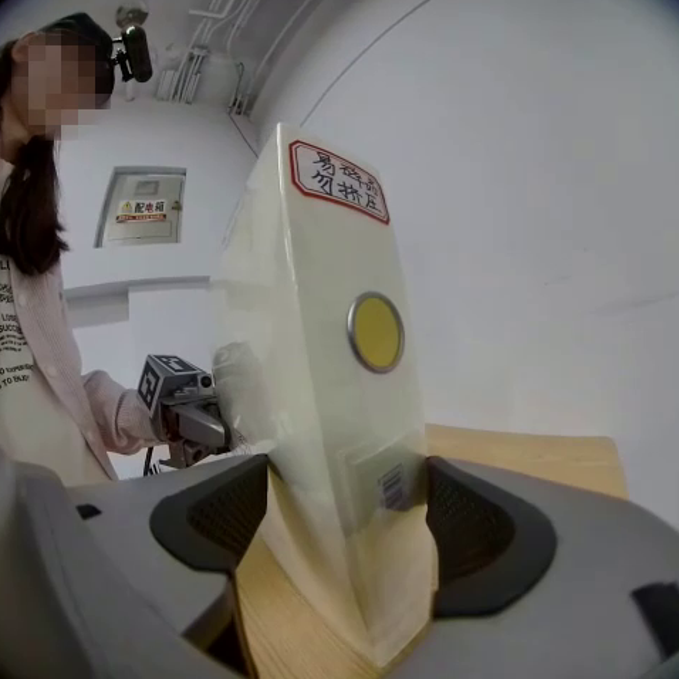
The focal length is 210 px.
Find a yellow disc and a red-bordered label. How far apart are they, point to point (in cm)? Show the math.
Yellow disc: pixel (378, 331), depth ≈ 9.2 cm
Red-bordered label: pixel (338, 179), depth ≈ 8.6 cm
Offset in the image plane ≈ 7.4 cm
Depth offset = 9.2 - 8.6 = 0.6 cm
Total distance = √(offset in the image plane² + depth offset²) = √(7.4² + 0.6²) = 7.4 cm
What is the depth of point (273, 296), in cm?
8.8
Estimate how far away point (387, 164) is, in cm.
48.6
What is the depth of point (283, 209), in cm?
7.4
